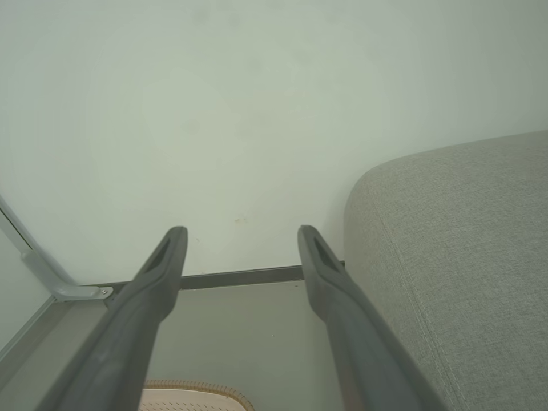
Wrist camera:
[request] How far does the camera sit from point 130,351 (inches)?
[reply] 2.4 in
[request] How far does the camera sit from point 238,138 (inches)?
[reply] 21.5 in
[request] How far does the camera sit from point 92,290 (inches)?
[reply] 29.7 in
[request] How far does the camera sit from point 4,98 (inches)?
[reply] 21.2 in
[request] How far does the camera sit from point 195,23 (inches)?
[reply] 17.9 in
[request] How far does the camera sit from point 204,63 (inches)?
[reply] 19.1 in
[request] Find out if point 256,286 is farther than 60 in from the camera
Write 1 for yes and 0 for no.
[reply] 0
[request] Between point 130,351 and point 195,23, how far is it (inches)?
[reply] 20.4 in
